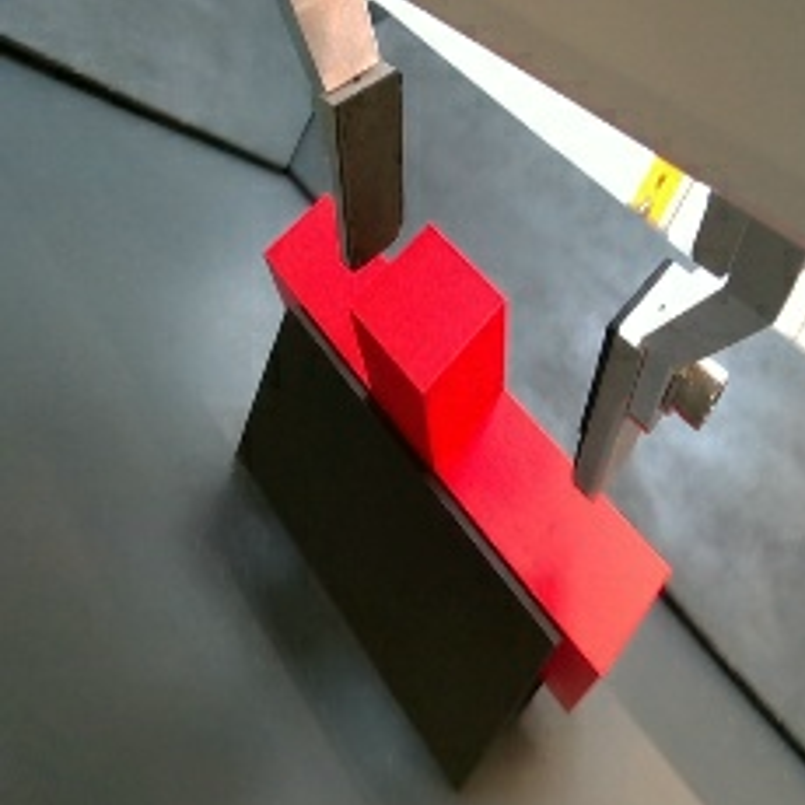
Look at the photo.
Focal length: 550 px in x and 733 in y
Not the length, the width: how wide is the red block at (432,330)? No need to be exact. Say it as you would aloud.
forty-six millimetres

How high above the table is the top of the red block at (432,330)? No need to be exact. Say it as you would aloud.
ninety-one millimetres

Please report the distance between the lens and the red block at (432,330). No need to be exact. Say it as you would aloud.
one hundred forty millimetres

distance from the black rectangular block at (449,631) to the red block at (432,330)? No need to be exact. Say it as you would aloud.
sixty-four millimetres

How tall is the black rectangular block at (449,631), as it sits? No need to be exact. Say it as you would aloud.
forty-seven millimetres

